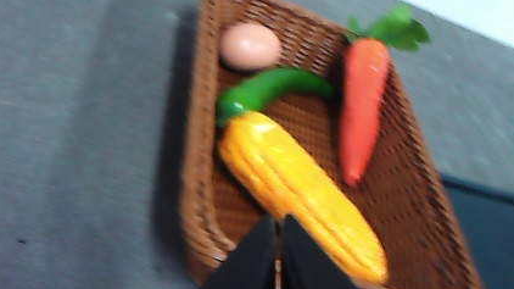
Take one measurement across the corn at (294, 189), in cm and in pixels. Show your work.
True span ≈ 13.9 cm
Edges: (229, 123), (385, 280)
Span in the image = √((385 - 229)² + (280 - 123)²) = 221 px
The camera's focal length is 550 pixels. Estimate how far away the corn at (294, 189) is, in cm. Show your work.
Depth = focal length · true span / span in the image = 550 · 13.9 / 221 = 34.6 cm
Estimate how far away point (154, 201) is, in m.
0.354
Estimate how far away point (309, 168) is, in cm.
35.9
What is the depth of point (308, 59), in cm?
53.3
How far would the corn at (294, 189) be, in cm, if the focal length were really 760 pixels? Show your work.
Depth = focal length · true span / span in the image = 760 · 13.9 / 221 = 47.8 cm
